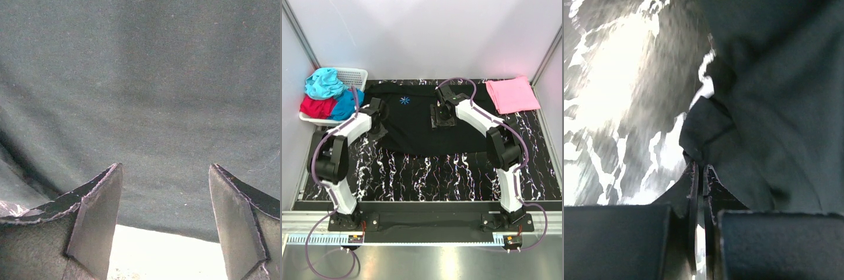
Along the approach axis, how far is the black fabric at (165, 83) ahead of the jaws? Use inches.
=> 2.7 inches along the approach axis.
